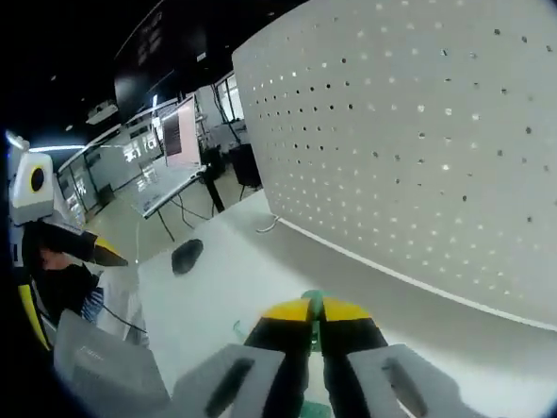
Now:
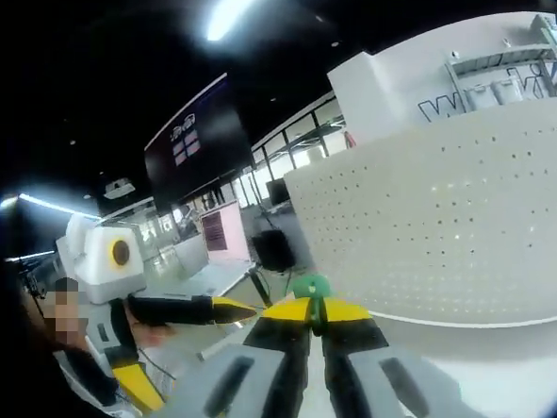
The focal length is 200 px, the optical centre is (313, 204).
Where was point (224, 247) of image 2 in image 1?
[179, 150]
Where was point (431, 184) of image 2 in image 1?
[413, 44]
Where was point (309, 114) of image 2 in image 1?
hidden
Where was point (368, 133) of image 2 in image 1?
hidden
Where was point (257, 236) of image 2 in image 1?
[235, 149]
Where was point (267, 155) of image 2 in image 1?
hidden
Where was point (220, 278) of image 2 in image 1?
[168, 184]
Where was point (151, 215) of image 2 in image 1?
[135, 135]
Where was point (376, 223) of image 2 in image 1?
[326, 101]
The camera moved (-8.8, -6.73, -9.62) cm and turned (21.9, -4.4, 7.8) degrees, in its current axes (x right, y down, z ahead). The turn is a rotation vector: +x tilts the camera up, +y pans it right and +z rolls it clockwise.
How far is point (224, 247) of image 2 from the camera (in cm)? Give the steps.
Match in image 1: (179, 150)
Lens distortion: too large to triangulate
Depth by eye ≈ 75.0 cm
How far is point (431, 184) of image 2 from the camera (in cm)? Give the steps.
Match in image 1: (413, 44)
Lens distortion: too large to triangulate
Depth by eye ≈ 24.6 cm
